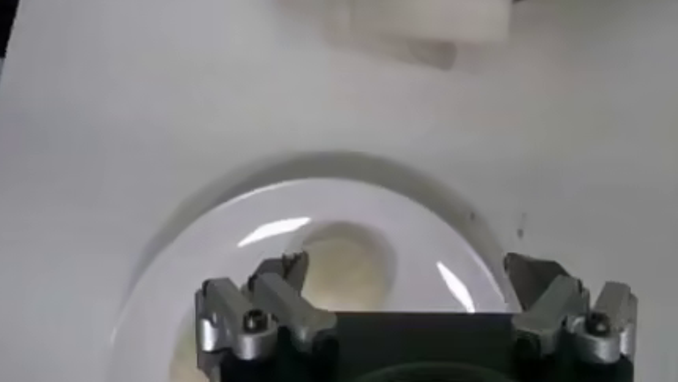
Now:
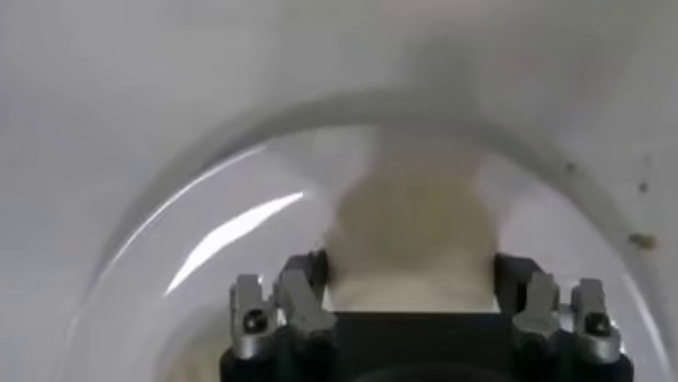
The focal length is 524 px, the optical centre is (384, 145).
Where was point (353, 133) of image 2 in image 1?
[317, 189]
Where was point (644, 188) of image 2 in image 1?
[520, 233]
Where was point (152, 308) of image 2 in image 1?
[167, 308]
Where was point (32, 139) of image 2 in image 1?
[82, 183]
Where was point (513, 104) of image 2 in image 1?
[431, 172]
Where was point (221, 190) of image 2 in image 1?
[222, 225]
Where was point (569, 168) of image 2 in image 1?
[472, 217]
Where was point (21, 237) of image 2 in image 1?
[69, 255]
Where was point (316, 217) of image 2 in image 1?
[288, 246]
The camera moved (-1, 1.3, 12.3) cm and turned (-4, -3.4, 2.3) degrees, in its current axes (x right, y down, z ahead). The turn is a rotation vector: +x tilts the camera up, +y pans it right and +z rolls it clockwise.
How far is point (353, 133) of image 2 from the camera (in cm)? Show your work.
In image 1: (317, 189)
Lens distortion: small
Corrected for the turn = (317, 189) rotated by (4, 3.4, -2.3) degrees = (350, 154)
Disparity in y = 154 - 133 = 21 px
Pixels from centre = 154 - 145 = 9 px
Depth = (focal length * move down - pixels from centre * move ahead) / disparity = (524 * 1.3 - 9 * 12.3) / 21 = (681.2 - 110.7) / 21 = 570.5 / 21 = 27.2 cm
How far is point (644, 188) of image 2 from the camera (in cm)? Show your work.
In image 1: (520, 233)
Lens distortion: small
Corrected for the turn = (520, 233) rotated by (4, 3.4, -2.3) degrees = (555, 191)
Disparity in x = 555 - 644 = -89 px
Pixels from centre = 555 - 384 = 171 px
Depth = (focal length * move right - pixels from centre * move ahead) / disparity = (524 * (-1) - 171 * 12.3) / (-89) = (-524 - 2103.3) / (-89) = -2627.3 / (-89) = 29.5 cm
